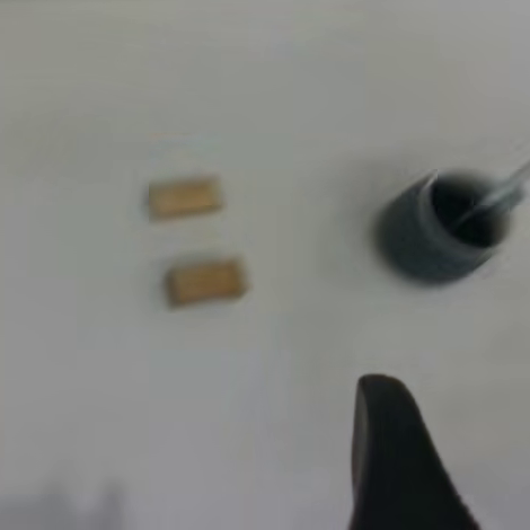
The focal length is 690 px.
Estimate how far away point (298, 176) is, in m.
0.65
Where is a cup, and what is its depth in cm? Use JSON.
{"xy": [424, 246], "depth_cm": 58.9}
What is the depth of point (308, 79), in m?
0.69
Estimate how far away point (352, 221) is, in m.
0.65
